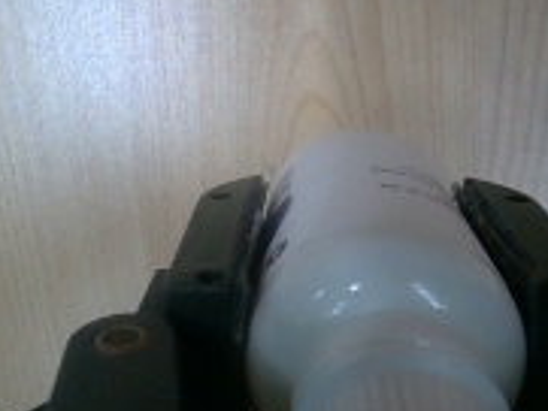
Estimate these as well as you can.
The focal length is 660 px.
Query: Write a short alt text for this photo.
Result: White bottle held between black gripper jaws
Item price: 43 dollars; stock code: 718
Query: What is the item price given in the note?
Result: 43 dollars
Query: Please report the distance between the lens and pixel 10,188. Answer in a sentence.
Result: That's 17.3 centimetres.
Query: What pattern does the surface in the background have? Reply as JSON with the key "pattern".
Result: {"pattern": "wood grain"}
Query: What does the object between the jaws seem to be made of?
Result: Plastic
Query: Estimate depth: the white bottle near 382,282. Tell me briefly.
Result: Roughly 7.2 centimetres from the viewpoint.
